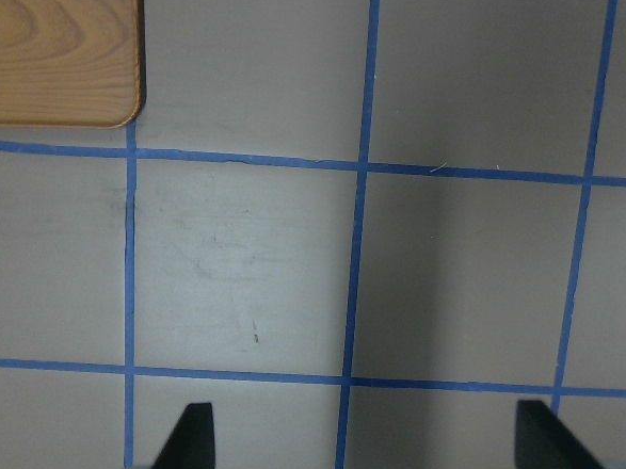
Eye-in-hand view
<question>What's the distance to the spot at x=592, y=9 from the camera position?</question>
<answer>approximately 493 mm</answer>
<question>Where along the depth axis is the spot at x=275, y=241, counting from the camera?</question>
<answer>approximately 531 mm</answer>
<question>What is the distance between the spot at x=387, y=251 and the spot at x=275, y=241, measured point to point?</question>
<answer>approximately 121 mm</answer>
